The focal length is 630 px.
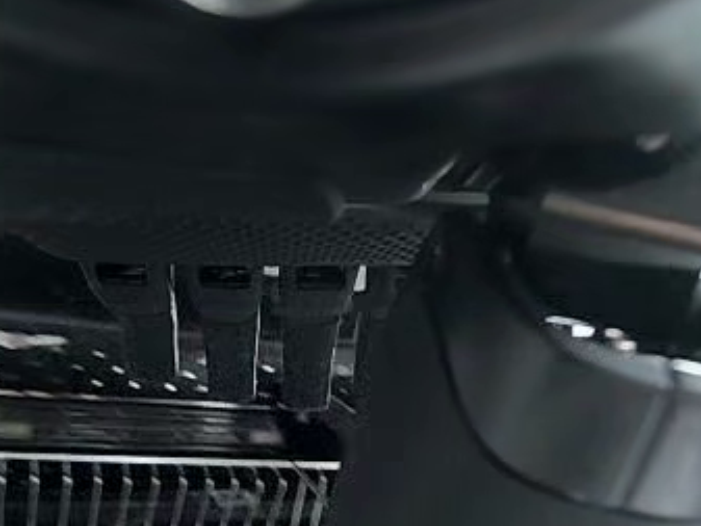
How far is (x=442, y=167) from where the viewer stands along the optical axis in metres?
0.07

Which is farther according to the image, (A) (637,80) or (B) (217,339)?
(B) (217,339)

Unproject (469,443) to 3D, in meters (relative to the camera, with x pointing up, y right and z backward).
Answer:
(-0.018, 0.012, -0.061)

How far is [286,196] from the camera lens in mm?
66

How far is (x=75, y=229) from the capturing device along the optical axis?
0.268ft

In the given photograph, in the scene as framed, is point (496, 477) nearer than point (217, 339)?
Yes

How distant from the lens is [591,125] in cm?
6.0

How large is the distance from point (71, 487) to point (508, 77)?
20.84 inches

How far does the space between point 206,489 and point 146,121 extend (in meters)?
0.53

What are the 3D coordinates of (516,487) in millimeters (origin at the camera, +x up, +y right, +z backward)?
(-22, 16, -60)

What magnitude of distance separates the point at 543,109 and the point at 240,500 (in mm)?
552

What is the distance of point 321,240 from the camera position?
0.09 metres

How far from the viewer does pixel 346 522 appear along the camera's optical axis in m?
0.07

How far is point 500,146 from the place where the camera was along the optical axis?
63 mm

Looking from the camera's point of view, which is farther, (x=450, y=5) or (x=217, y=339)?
(x=217, y=339)

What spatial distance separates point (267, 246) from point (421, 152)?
3.3cm

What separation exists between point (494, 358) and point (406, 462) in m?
0.02

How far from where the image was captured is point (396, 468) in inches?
2.69

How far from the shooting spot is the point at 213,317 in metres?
0.14

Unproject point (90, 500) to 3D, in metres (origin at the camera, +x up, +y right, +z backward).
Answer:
(-0.197, -0.217, -0.489)
